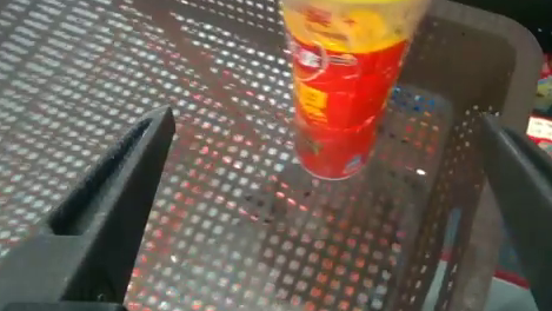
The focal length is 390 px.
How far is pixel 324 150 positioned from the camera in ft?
0.822

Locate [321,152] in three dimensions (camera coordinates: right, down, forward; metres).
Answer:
(0.031, -0.002, 0.257)

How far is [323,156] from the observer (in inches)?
10.28

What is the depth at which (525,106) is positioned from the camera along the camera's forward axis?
249 mm

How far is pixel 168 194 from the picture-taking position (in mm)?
322

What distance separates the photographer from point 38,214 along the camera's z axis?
318 millimetres

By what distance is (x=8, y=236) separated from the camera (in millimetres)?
315

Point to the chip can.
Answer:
(346,58)

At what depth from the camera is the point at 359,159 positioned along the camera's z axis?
0.913ft

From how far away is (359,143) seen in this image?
242mm
